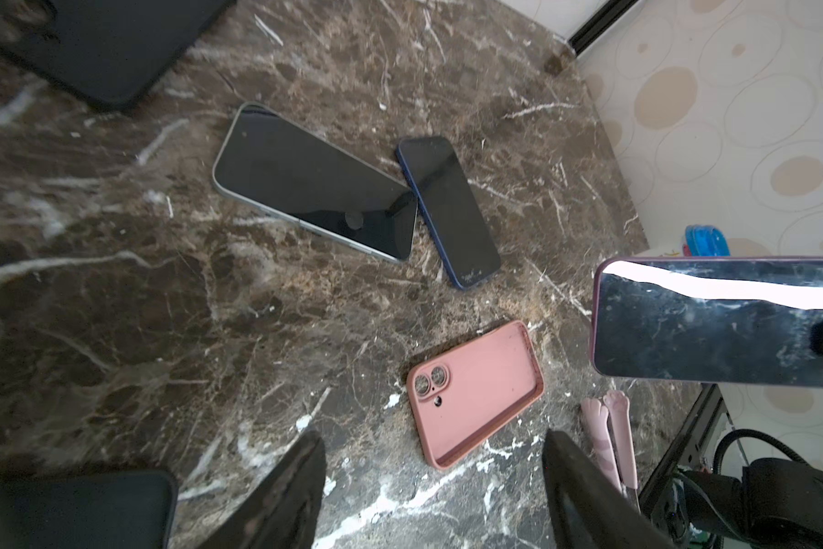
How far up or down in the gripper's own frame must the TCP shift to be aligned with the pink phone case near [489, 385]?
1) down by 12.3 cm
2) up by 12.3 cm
1) down by 12.3 cm
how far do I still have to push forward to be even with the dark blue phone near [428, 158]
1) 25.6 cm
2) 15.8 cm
1) 25.6 cm
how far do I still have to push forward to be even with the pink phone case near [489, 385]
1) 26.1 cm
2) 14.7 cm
2) 14.7 cm
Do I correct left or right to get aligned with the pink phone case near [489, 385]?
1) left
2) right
2) right
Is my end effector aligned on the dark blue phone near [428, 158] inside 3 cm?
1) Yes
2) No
2) No
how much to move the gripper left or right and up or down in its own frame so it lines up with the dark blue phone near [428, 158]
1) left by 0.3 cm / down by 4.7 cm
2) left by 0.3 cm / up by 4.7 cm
2) left by 0.3 cm / up by 4.7 cm
